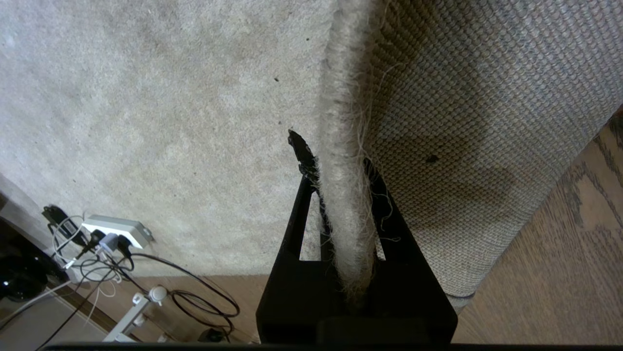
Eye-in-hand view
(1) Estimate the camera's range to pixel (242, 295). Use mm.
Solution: Roughly 683 millimeters
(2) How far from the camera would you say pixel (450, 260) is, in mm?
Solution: Roughly 198 millimeters
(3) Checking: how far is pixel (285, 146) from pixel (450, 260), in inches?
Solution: Roughly 8.5 inches
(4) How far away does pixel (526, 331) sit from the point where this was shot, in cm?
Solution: Roughly 38.0 centimeters
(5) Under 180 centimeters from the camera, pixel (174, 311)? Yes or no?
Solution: Yes
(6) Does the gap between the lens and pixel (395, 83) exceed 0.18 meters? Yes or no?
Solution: No
